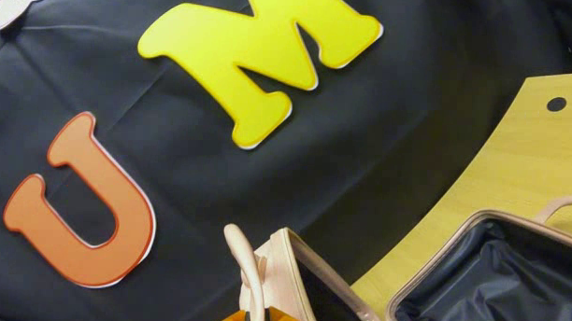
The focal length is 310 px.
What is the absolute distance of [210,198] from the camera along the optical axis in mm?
434

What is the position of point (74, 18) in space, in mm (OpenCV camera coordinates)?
(-378, -312, 382)

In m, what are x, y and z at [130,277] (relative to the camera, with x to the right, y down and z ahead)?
(-0.262, 0.223, 0.415)

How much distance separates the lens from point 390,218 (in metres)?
0.502

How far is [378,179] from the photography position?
485 mm

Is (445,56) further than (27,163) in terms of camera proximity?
Yes

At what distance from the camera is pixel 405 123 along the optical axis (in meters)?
0.487

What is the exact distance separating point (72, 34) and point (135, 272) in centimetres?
49.6

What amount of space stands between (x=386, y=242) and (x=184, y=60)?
0.495 metres

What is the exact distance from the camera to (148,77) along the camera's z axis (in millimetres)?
411

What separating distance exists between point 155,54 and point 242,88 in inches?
6.10

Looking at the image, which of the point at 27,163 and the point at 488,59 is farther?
the point at 488,59

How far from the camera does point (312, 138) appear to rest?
0.457 meters

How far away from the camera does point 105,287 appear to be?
406 millimetres

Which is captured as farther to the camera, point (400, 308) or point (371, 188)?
point (371, 188)

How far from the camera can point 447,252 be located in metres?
0.378

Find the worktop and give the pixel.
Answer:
(534, 159)

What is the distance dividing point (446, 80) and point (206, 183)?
494mm
